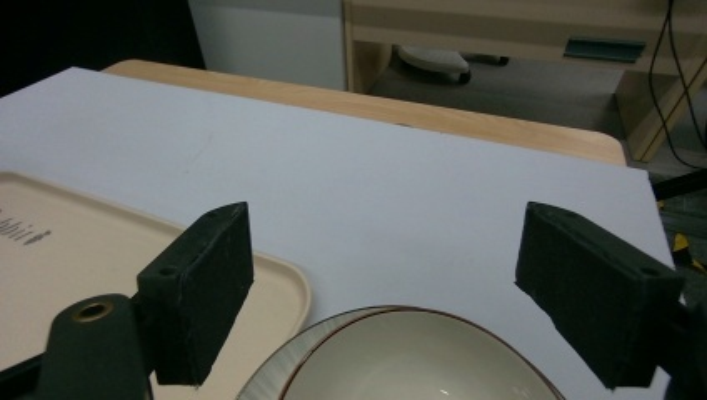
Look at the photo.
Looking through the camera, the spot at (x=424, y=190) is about 335 mm away.
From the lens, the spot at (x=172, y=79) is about 582 mm away.
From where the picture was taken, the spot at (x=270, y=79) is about 1587 mm away.
